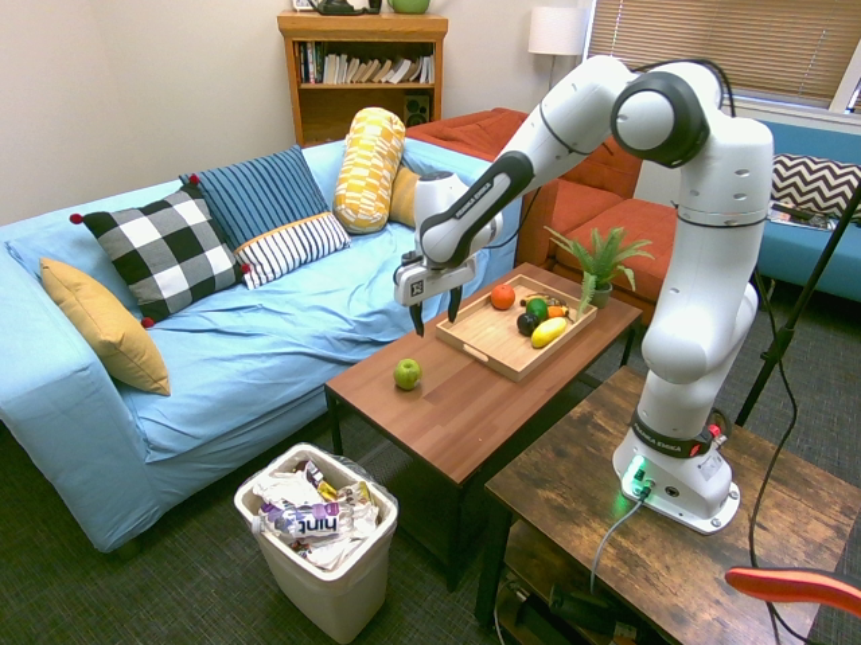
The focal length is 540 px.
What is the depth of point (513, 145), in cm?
82.1
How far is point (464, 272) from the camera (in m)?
1.162
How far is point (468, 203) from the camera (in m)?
0.869
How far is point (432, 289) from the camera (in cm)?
112.6
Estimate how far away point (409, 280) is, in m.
1.075
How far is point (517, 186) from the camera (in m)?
0.823
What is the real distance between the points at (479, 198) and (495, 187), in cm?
3.3
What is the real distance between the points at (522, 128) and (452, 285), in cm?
41.2
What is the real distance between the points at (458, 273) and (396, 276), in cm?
15.3
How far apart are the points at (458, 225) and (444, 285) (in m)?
0.261
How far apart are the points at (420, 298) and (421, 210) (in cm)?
19.1
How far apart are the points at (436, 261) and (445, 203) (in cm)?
13.5
